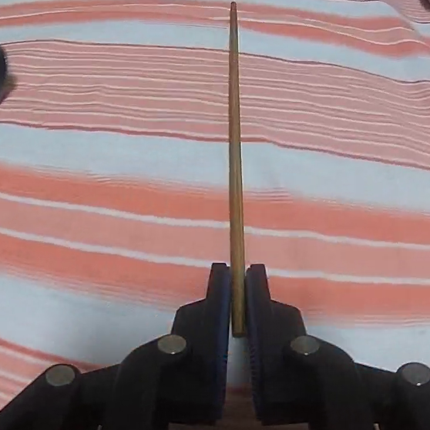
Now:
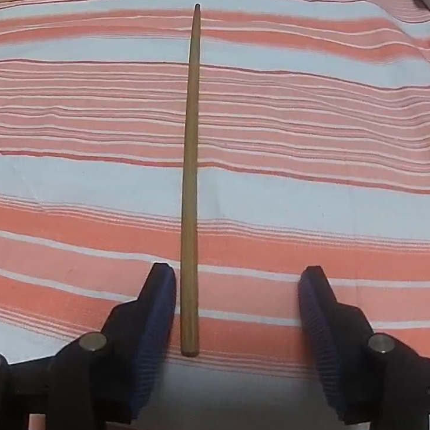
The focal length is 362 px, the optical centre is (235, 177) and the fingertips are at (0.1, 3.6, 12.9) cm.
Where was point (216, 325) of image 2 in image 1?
[283, 282]
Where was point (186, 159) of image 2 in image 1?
[232, 137]
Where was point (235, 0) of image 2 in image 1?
out of view
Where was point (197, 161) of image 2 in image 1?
[247, 138]
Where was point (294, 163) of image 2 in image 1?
[333, 142]
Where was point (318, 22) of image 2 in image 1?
[339, 18]
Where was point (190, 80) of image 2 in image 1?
[231, 66]
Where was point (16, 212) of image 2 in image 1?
[70, 184]
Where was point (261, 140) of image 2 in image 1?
[302, 121]
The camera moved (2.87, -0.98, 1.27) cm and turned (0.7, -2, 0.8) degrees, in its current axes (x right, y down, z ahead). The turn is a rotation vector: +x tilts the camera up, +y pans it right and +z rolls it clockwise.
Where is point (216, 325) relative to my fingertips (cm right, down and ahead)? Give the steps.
In image 1: (283, 282)
Lens distortion: large, but it mostly cancels out here
With the camera's turn undone = (283, 282) rotated by (-0.7, 2, -0.8) degrees = (298, 287)
Disparity in x = 298 − 216 = 82 px
Pixels from centre = 298 − 235 = 63 px
Depth = (focal length × move right − pixels from centre × move ahead) / disparity = (362 × 2.87 − 63 × 1.27) / 82 = (1038.94 − 80.01) / 82 = 958.93 / 82 = 11.7 cm
Right of the camera ≈ -0.7 cm
Down from the camera ≈ 5.1 cm
Offset = (right, down, depth) − fingertips = (-0.7, 5.1, 11.7) − (0.1, 3.6, 12.9) = (-0.8, 1.5, -1.2) cm
Would closing now pinch that exact spot? maybe
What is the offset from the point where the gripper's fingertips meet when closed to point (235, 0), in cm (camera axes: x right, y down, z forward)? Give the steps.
In image 1: out of view, so can't triangulate
Depth by eye ≈ 26.8 cm
Right of the camera ≈ 0.0 cm
Down from the camera ≈ -14.4 cm
Offset = (right, down, depth) − fingertips = (0.0, -14.4, 26.8) − (0.1, 3.6, 12.9) = (-0.1, -18.0, 13.9) cm
Would closing now pinch that exact spot? no
